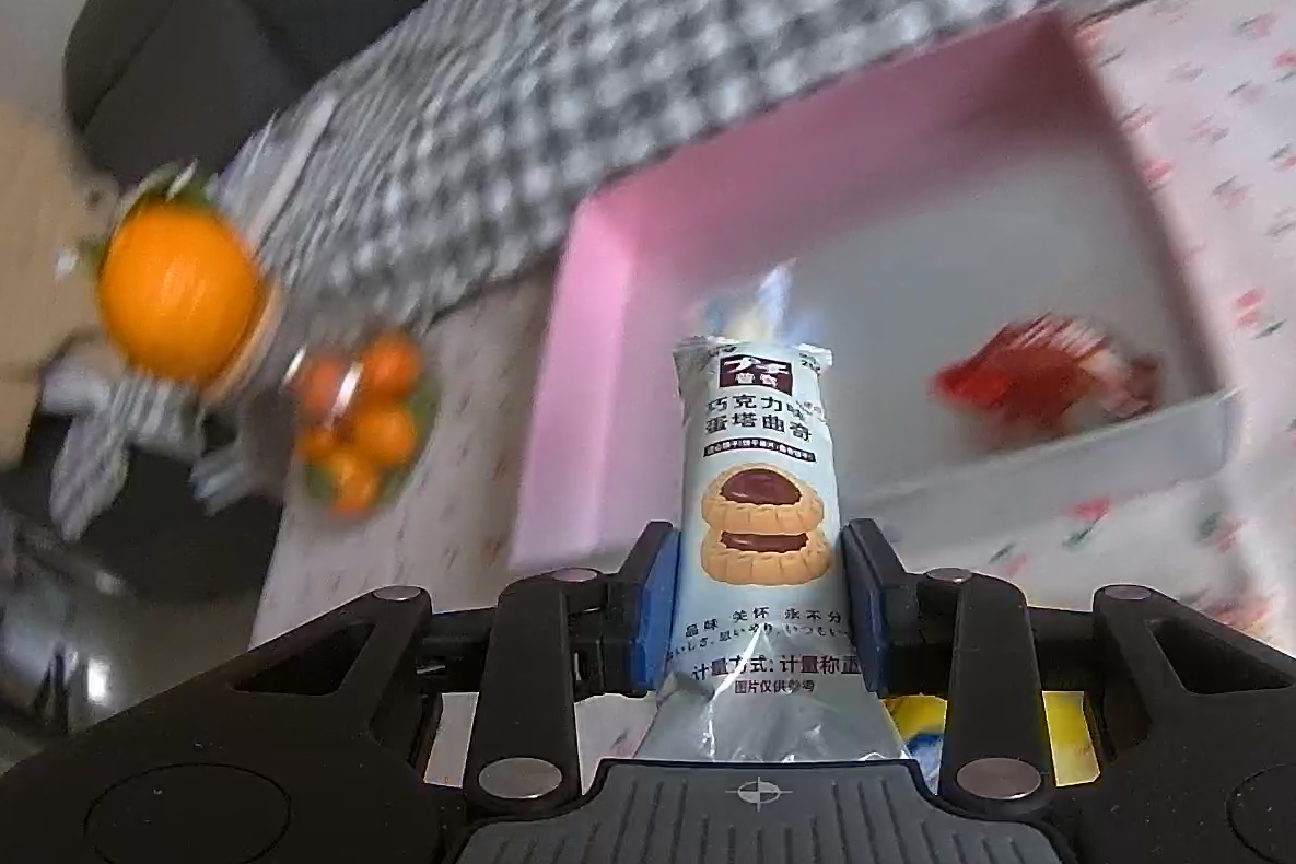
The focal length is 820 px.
[request] If you had to point to where the pink box at pixel (957, 190) is, would you point left or right of centre?
[reply] right
[request] Which direction of camera yaw, left or right, would bring the red snack packet at pixel (1048, 363) closer to the middle of the image?
[reply] right
[request] If the camera had to dodge the red snack packet at pixel (1048, 363), which way should it dodge, right or left?
[reply] left
[request] Should the camera swing right or left to bring the pink box at pixel (957, 190) toward the centre of the view?
[reply] right
